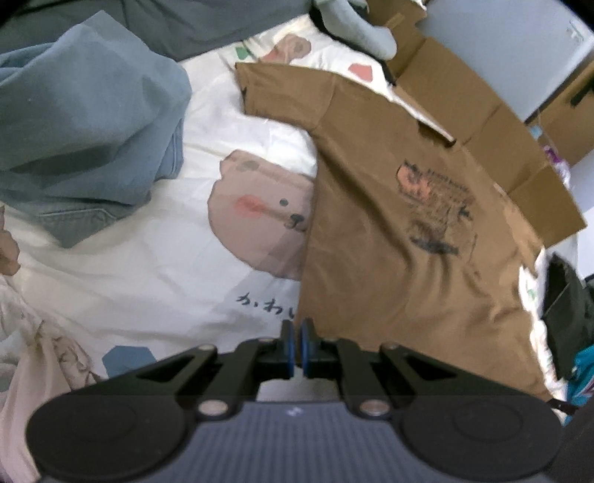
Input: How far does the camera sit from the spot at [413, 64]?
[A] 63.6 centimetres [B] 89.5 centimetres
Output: [A] 63.6 centimetres
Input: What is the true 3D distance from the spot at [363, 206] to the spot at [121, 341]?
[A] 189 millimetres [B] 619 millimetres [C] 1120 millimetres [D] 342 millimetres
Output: [D] 342 millimetres
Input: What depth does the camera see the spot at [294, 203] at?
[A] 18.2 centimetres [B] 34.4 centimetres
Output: [B] 34.4 centimetres
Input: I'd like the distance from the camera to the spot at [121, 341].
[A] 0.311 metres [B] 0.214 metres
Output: [B] 0.214 metres
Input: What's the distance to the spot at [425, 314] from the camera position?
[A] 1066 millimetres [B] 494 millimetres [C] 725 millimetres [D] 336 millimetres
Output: [D] 336 millimetres
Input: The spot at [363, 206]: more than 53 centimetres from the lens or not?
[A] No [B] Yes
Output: [A] No
